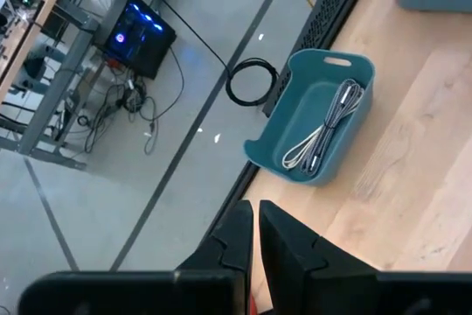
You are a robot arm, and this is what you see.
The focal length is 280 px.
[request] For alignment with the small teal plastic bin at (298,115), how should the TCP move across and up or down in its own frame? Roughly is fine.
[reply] 12cm to the right / 4cm down.
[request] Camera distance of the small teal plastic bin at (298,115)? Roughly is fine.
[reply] Approx. 51cm.
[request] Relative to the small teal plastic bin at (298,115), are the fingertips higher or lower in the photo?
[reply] Lower.
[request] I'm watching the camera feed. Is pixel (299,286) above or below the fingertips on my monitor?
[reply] Below.
